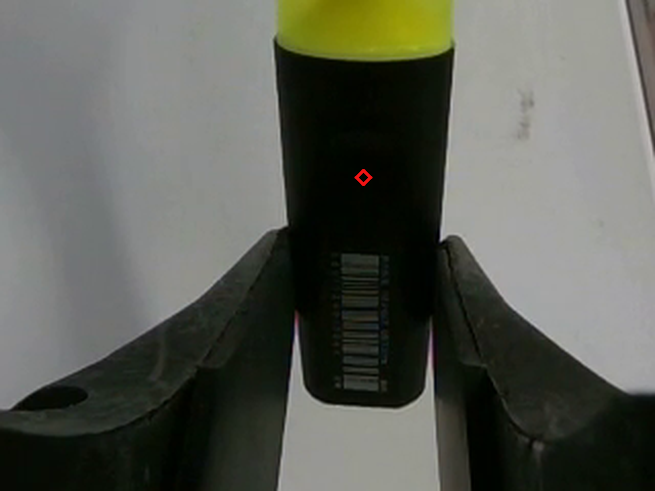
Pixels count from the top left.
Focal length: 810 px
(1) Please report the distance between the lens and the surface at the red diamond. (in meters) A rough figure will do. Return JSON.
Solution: {"value_m": 0.13}
